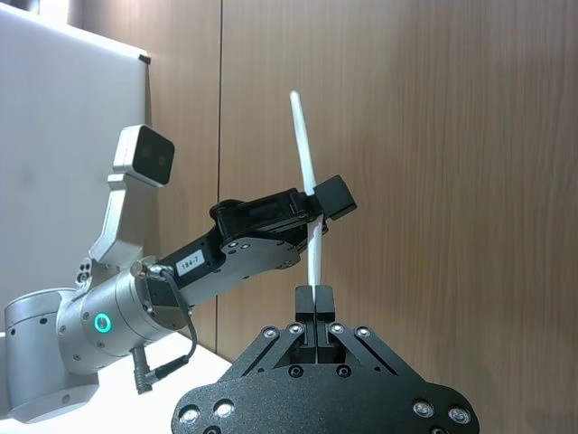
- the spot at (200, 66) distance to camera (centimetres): 77.3
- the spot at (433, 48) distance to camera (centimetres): 41.3
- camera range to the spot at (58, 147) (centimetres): 83.2
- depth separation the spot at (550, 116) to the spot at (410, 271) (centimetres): 9.3
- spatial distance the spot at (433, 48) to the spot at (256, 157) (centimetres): 33.6
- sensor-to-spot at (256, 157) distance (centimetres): 64.2
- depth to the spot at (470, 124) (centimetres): 38.2
